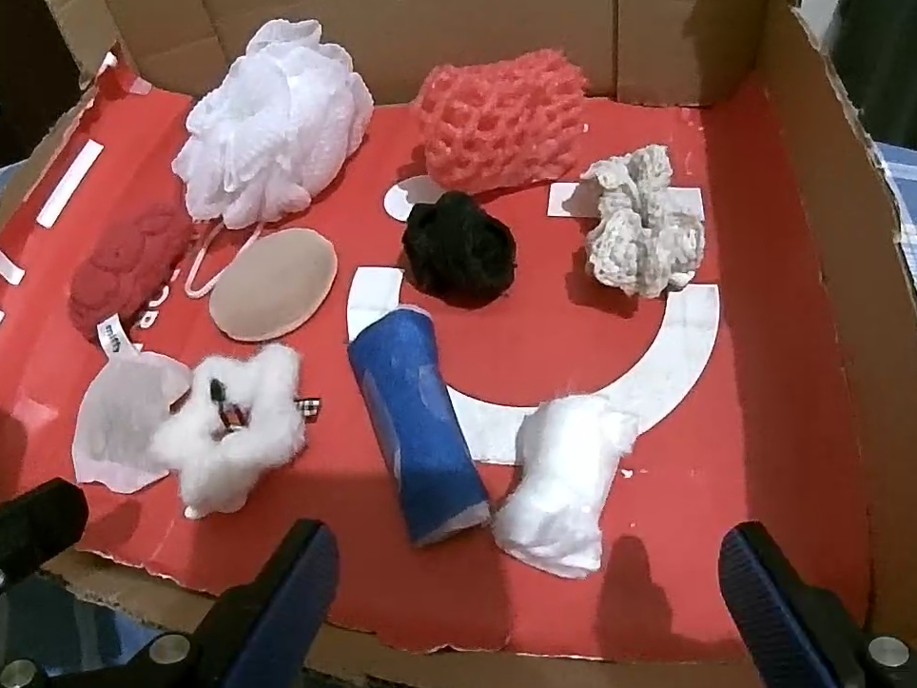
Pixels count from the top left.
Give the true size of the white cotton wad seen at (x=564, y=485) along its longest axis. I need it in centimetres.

About 5.0 cm

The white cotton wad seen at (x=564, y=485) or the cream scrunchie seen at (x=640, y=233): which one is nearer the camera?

The white cotton wad

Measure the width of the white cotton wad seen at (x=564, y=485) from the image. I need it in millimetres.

About 26 mm

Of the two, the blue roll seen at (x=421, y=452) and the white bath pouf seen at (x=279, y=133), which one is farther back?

The white bath pouf

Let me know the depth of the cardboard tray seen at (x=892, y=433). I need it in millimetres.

About 118 mm

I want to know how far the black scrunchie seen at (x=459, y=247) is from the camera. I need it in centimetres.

About 18.8 cm

